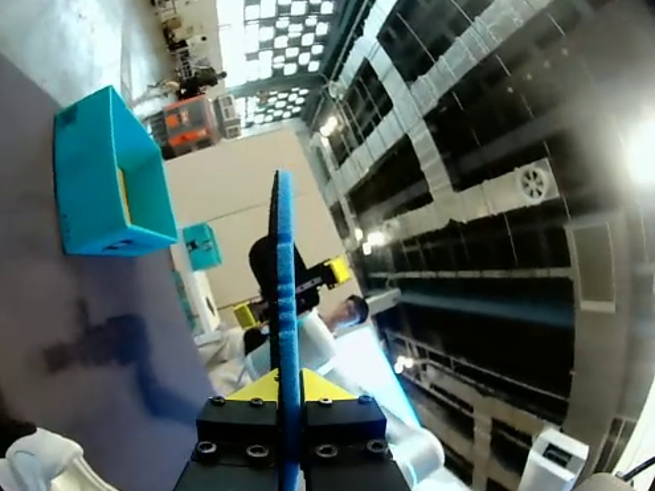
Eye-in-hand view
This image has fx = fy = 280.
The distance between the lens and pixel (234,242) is 2.4 m.
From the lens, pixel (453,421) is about 5.3 m away.
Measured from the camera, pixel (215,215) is 2.4 m away.
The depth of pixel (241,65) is 5.8 m.
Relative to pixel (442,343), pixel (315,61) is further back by 1.0 m.
